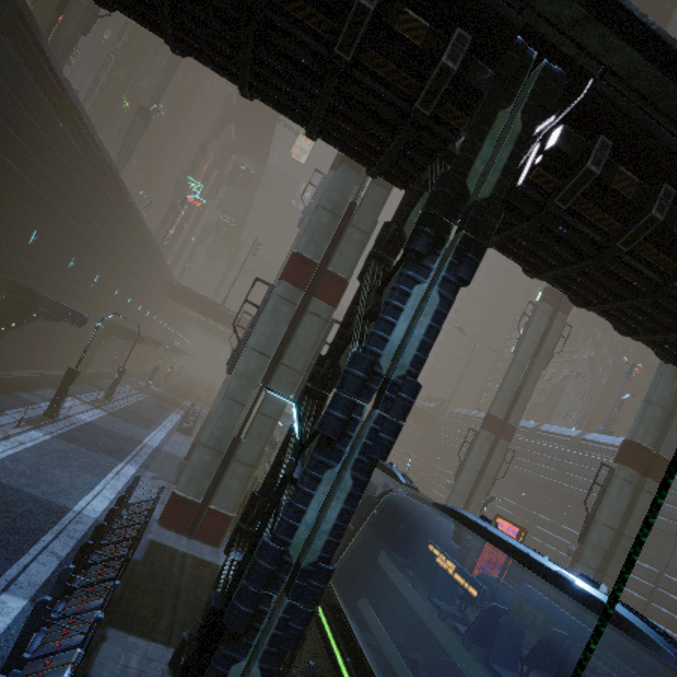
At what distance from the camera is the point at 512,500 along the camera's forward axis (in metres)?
43.8

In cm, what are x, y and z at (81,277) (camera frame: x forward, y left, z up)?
(3268, 1705, 389)

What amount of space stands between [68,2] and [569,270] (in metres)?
28.5

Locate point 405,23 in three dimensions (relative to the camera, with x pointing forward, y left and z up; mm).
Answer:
(7001, -905, 4202)

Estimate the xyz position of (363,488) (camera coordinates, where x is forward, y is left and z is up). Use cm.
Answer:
(691, -37, -223)

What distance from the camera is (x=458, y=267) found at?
740 centimetres

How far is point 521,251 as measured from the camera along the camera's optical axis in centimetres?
951

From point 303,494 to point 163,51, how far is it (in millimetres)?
63730

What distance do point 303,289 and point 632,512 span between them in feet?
53.1

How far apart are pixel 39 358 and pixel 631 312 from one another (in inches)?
1334

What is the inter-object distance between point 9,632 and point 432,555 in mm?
7366

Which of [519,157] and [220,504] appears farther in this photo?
[220,504]

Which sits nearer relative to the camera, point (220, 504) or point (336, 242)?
point (220, 504)

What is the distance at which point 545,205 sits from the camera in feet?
26.6

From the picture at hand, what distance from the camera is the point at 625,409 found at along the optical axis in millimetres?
63504

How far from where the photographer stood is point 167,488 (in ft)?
64.5

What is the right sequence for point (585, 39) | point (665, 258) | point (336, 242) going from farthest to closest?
point (336, 242) → point (665, 258) → point (585, 39)

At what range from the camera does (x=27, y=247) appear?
78.6 ft

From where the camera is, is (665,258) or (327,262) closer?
(665,258)

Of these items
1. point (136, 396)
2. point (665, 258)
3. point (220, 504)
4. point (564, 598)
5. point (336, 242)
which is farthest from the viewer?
point (136, 396)

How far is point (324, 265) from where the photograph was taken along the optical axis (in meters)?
16.8

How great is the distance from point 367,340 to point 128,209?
3511 centimetres

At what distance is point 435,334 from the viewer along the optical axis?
7296mm
